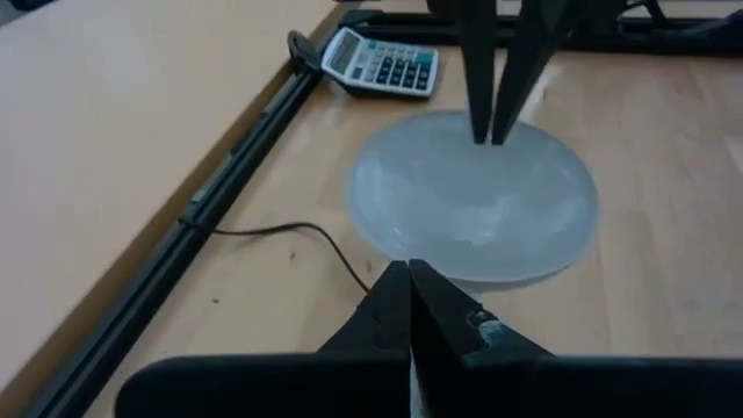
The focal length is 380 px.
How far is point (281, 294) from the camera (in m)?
0.307
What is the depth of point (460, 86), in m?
0.486
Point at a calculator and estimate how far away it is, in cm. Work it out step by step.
Position in the image: (377, 69)
Edge pixels: (324, 55), (434, 82)
Span in the image = √((434 - 324)² + (82 - 55)²) = 113 px
Physical span ≈ 14.5 cm
Depth = focal length × physical span / span in the image = 380 × 14.5 / 113 = 48.8 cm
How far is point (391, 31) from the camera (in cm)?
57.5
